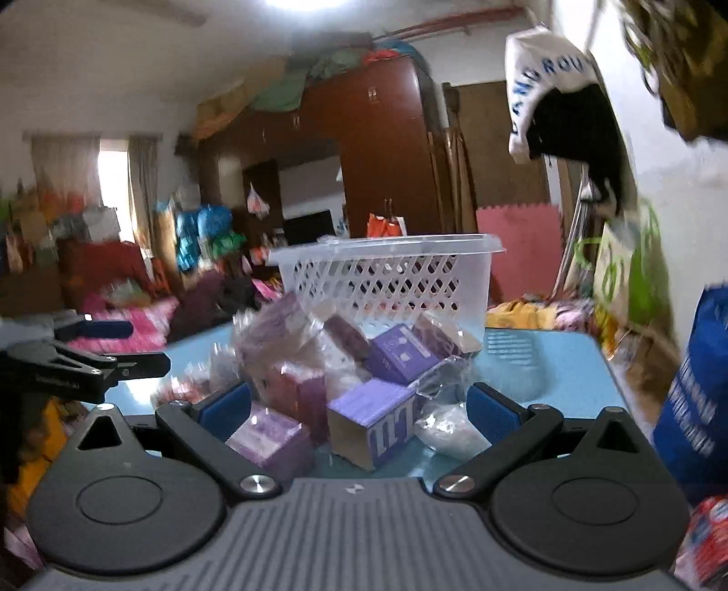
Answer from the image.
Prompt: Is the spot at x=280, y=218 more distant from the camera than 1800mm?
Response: yes

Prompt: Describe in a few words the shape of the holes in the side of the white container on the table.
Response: narrow upright slots

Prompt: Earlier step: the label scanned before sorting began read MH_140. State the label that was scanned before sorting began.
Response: MH_140

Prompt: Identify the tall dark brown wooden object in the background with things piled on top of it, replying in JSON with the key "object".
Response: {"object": "wardrobe"}

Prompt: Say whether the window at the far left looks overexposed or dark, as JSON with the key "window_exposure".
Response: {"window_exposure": "overexposed"}

